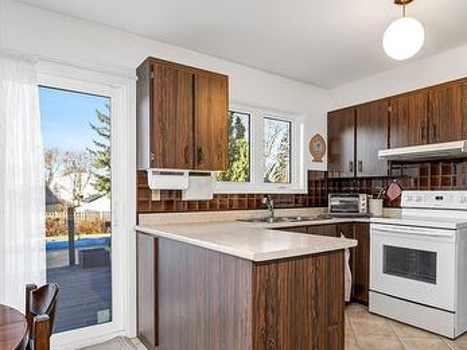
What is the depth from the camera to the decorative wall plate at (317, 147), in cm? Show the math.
Opposite edges: (317, 133), (317, 162)
Real size parallel to the image plane ≈ 36.6 cm
Apparent size = 162 − 133 = 29 px
Focal length ≈ 340 px
Distance = focal length × real size / apparent size = 340 × 36.6 / 29 = 429.1 cm
